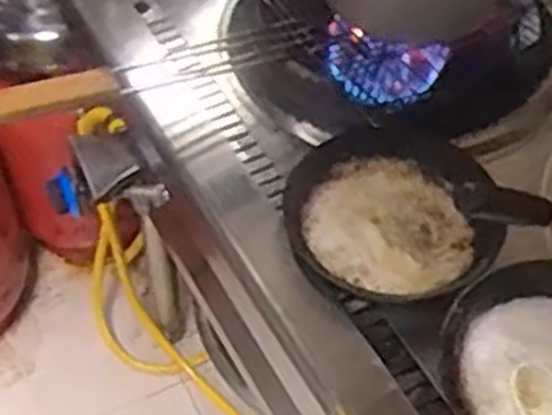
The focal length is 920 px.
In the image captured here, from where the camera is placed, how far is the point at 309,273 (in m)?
0.818

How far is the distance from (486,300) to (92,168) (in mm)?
410

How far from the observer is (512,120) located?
0.917 metres

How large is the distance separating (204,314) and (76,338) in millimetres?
323

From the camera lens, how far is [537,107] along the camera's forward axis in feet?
3.059

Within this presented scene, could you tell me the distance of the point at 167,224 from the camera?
1483 mm

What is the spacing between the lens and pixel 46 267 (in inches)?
71.62

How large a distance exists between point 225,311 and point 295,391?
0.171 metres

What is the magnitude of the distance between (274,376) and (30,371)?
45.5 centimetres

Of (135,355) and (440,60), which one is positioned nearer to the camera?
(440,60)

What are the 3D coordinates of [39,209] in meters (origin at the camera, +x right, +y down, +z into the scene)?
(-0.397, 0.003, 1.515)

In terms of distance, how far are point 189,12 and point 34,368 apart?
0.820 m

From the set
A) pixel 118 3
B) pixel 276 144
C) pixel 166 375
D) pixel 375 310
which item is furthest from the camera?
pixel 166 375

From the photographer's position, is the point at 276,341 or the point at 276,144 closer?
the point at 276,144

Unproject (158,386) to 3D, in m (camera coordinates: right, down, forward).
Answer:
(-0.209, 0.318, 1.626)

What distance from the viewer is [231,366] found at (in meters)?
1.534

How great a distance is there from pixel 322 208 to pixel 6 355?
101.2 cm

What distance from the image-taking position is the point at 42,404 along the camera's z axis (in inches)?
62.02

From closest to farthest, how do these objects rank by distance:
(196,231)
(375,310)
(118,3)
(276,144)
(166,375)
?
(375,310) < (276,144) < (118,3) < (196,231) < (166,375)

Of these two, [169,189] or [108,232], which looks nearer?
[169,189]

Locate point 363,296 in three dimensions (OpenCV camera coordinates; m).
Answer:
(0.074, 0.075, 0.787)

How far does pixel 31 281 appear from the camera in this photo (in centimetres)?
179.4

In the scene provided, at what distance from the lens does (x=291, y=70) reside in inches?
35.58
